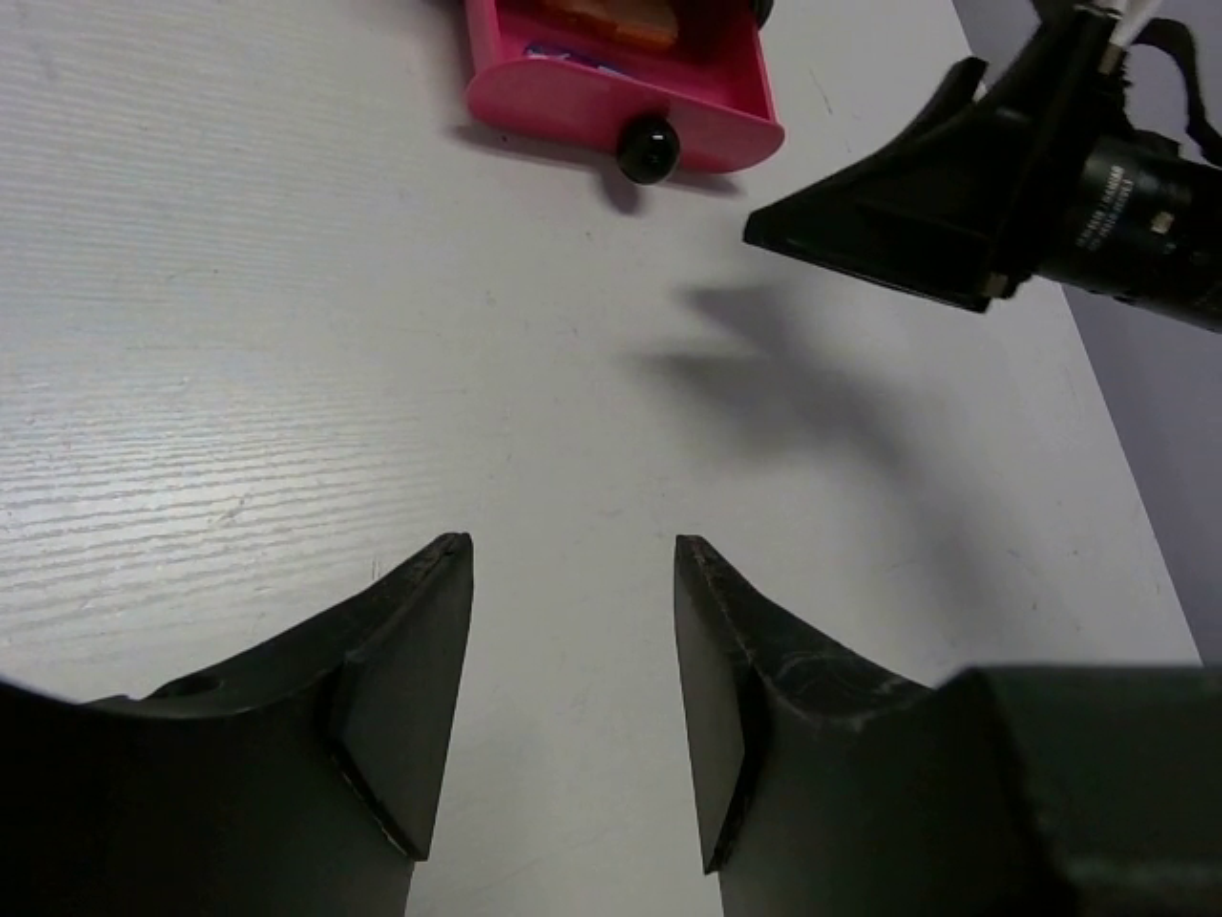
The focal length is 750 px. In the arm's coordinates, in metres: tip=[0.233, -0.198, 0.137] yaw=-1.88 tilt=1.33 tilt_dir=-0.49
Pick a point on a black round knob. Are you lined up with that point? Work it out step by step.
Black round knob: pixel (646, 153)
Spot straight below the gripper: (360, 635)
Error right in the image: about 0.092 m
Error up in the image: about 0.222 m
Image right, in the arm's axes = (cos(yaw), sin(yaw)) = (cos(-1.88), sin(-1.88)) = (-0.304, -0.953)
Image up, in the arm's axes = (-sin(yaw), cos(yaw)) = (0.953, -0.304)
Move = error right * image right + error up * image up = 0.092 * (-0.304, -0.953) + 0.222 * (0.953, -0.304) = (0.184, -0.155) m
New position = tip + move = (0.233, -0.198) + (0.184, -0.155) = (0.417, -0.353) m
Distance to move = sqrt(0.184^2 + (-0.155)^2) = 0.241 m
Lined up (within 0.02 m)? 0.241 >= 0.02, so no
